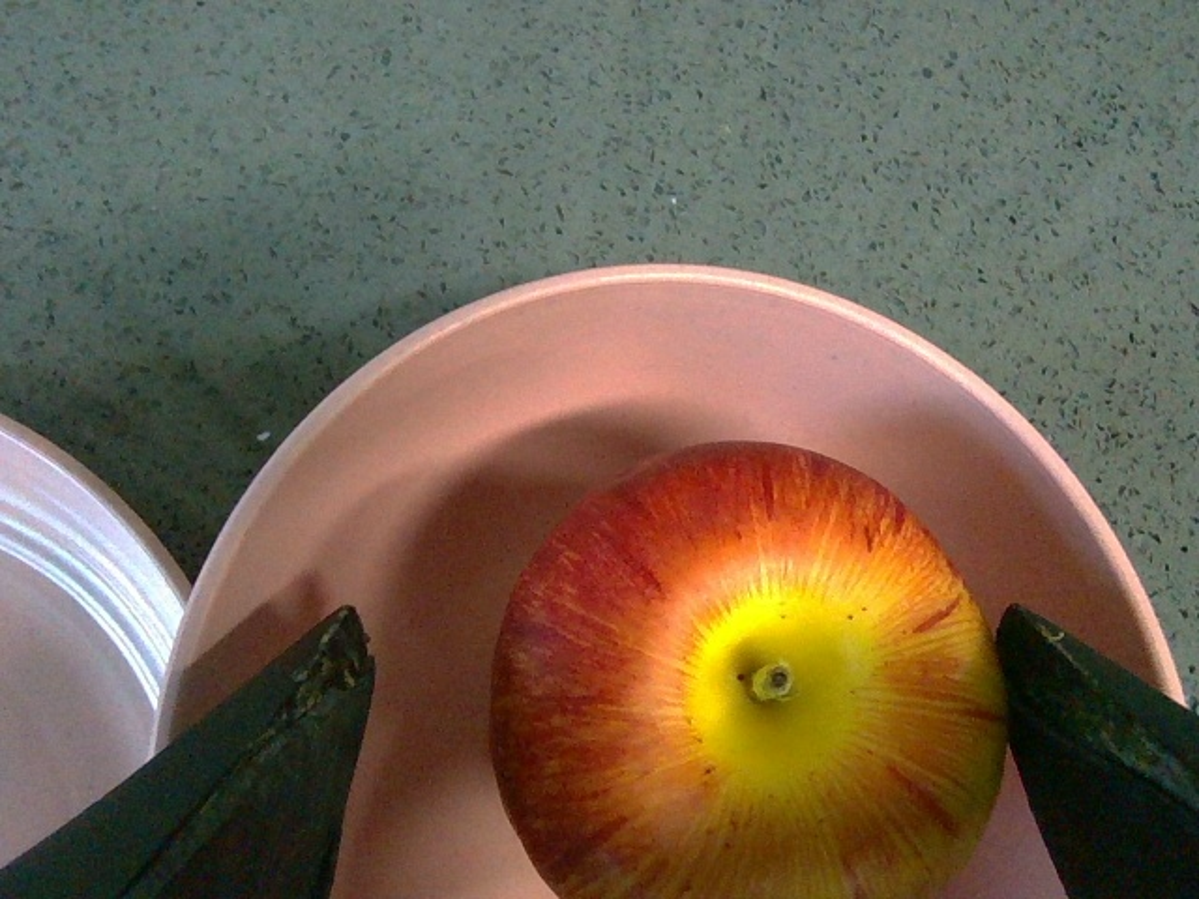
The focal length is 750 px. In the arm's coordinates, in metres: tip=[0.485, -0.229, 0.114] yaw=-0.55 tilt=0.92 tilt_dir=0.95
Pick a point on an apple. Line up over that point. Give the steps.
Apple: pixel (746, 682)
Going straight down, the gripper lands at: (664, 617)
Error right in the picture ≈ 0.007 m
Error up in the picture ≈ -0.010 m
Picture right, in the arm's axes = (cos(yaw), sin(yaw)) = (cos(-0.55), sin(-0.55)) = (0.853, -0.523)
Picture up, in the arm's axes = (-sin(yaw), cos(yaw)) = (0.523, 0.853)
Move = error right × picture right + error up × picture up = 0.007 × (0.853, -0.523) + (-0.010) × (0.523, 0.853) = (0.001, -0.012) m
New position = tip + move = (0.485, -0.229) + (0.001, -0.012) = (0.486, -0.241) m
Length of the move = √(0.001² + (-0.012)²) = 0.012 m
Lined up before moving (within 0.02 m)? 0.012 < 0.02, so yes
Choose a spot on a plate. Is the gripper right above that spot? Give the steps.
Plate: pixel (94, 590)
Going straight down, the gripper lands at: (664, 617)
Error right in the picture ≈ -0.094 m
Error up in the picture ≈ 0.008 m
Picture right, in the arm's axes = (cos(yaw), sin(yaw)) = (cos(-0.55), sin(-0.55)) = (0.853, -0.523)
Picture up, in the arm's axes = (-sin(yaw), cos(yaw)) = (0.523, 0.853)
Move = error right × picture right + error up × picture up = -0.094 × (0.853, -0.523) + 0.008 × (0.523, 0.853) = (-0.076, 0.056) m
New position = tip + move = (0.485, -0.229) + (-0.076, 0.056) = (0.409, -0.173) m
Length of the move = √((-0.076)² + 0.056²) = 0.094 m
Lined up (within 0.02 m)? 0.094 ≥ 0.02, so no
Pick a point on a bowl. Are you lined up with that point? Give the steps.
Bowl: pixel (401, 506)
Going straight down, the gripper lands at: (664, 617)
Error right in the picture ≈ -0.039 m
Error up in the picture ≈ 0.020 m
Picture right, in the arm's axes = (cos(yaw), sin(yaw)) = (cos(-0.55), sin(-0.55)) = (0.853, -0.523)
Picture up, in the arm's axes = (-sin(yaw), cos(yaw)) = (0.523, 0.853)
Move = error right × picture right + error up × picture up = -0.039 × (0.853, -0.523) + 0.020 × (0.523, 0.853) = (-0.023, 0.037) m
New position = tip + move = (0.485, -0.229) + (-0.023, 0.037) = (0.462, -0.192) m
Length of the move = √((-0.023)² + 0.037²) = 0.044 m
Lined up (within 0.02 m)? 0.044 ≥ 0.02, so no
